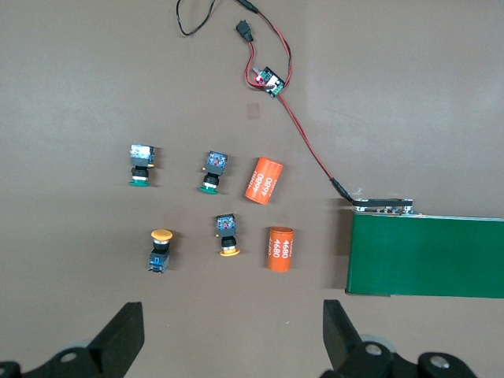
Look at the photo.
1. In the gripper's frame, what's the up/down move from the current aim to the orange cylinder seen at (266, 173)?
0.062 m up in the wrist view.
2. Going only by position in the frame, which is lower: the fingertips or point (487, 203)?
The fingertips are lower in the frame.
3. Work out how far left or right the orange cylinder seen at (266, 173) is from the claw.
Approximately 0.032 m to the right.
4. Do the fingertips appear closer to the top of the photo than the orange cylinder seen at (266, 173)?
No.
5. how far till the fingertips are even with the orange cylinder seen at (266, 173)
Around 0.402 m forward.
